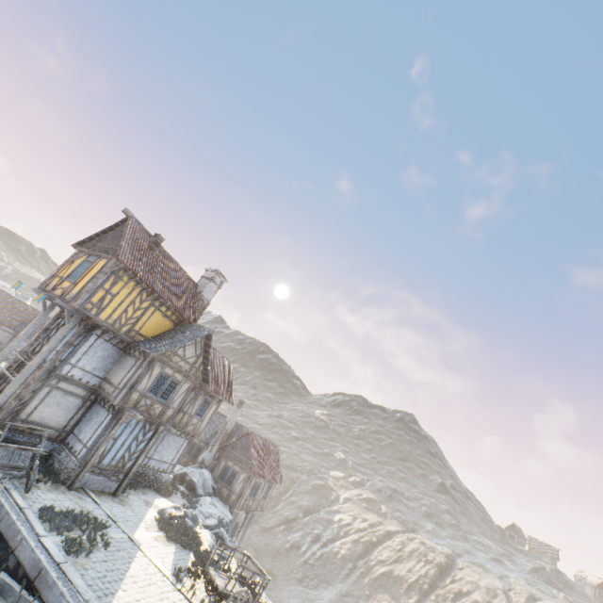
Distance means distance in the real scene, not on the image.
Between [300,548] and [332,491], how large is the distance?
20364 millimetres

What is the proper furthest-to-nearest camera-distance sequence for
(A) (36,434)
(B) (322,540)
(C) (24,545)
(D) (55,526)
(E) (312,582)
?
(B) (322,540) > (E) (312,582) > (A) (36,434) > (D) (55,526) > (C) (24,545)

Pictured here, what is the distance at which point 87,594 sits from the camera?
880cm

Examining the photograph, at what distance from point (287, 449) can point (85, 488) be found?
66.1 m

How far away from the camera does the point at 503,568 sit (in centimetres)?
5838

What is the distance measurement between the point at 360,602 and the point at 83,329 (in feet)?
154

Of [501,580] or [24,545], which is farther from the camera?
[501,580]

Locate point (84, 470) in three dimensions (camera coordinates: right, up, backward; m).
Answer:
(-10.46, -8.15, -14.52)

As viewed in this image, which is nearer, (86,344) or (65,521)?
(65,521)

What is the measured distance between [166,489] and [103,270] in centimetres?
1554

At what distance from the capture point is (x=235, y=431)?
3194 centimetres

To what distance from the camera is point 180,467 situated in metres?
27.5

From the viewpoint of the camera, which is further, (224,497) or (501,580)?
(501,580)

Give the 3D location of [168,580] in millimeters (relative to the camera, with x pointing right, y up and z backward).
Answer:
(-5165, -10822, -11680)

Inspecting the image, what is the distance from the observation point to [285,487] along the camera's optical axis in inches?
2282

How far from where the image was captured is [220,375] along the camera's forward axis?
947 inches

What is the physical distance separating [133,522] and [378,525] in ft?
186

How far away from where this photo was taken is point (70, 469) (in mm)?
14555

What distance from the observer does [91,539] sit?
11297 mm

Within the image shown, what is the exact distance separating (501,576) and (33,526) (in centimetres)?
7234

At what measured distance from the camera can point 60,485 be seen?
14.1 meters

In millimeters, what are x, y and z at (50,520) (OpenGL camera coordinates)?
(-9265, -8083, -11125)

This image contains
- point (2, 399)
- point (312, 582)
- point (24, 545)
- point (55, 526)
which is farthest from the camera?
point (312, 582)
